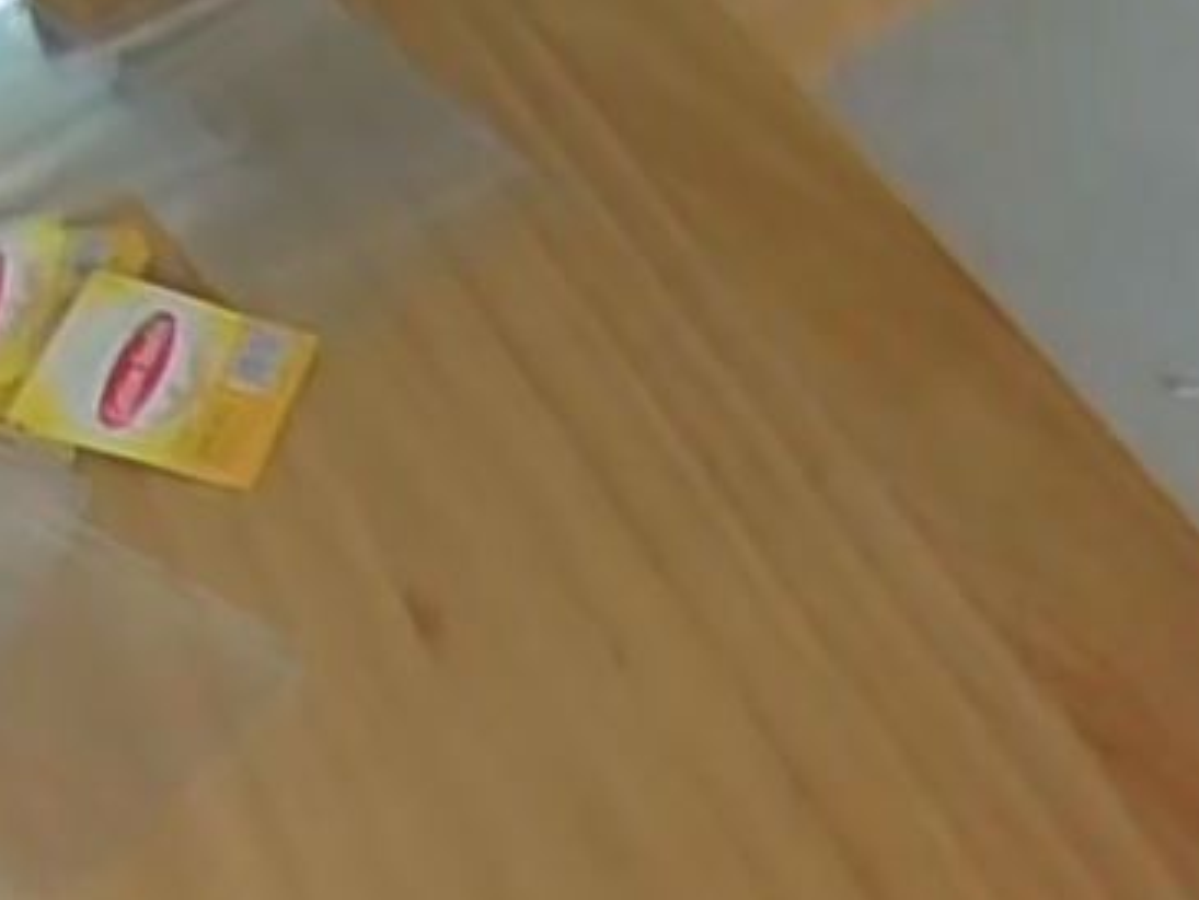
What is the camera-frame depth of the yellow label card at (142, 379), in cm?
42.5
